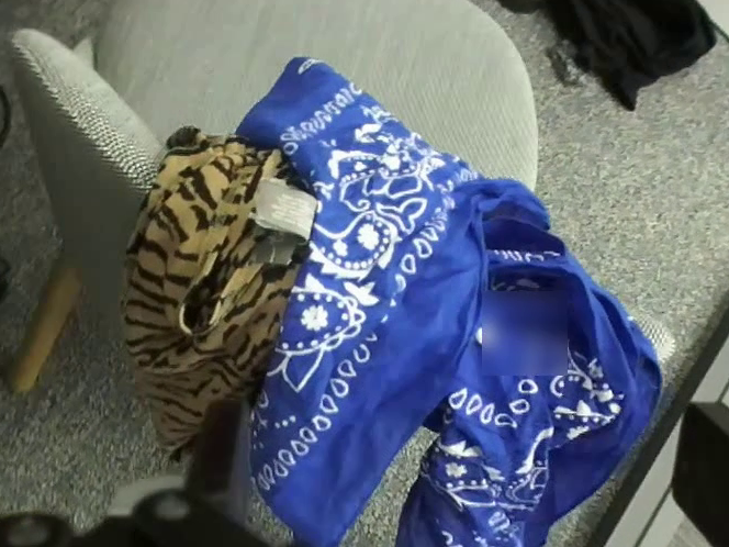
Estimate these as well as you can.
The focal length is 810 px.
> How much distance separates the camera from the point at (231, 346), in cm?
approx. 36.3 cm
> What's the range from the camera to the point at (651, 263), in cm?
approx. 150.1 cm
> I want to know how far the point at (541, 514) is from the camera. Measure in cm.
approx. 45.1 cm
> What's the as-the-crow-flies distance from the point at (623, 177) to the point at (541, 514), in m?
approx. 1.193 m
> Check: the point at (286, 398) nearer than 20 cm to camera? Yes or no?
no
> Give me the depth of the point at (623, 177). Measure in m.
approx. 1.539 m
